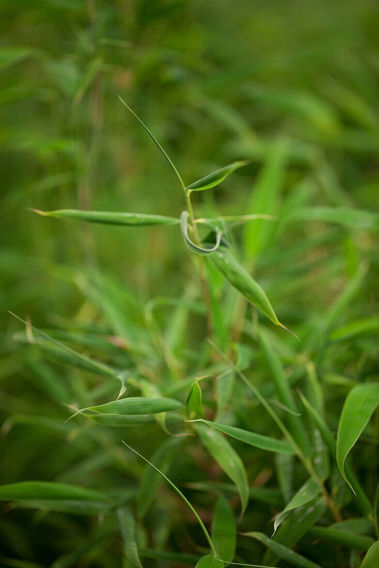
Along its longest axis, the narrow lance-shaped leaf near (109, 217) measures 8.0 centimetres.
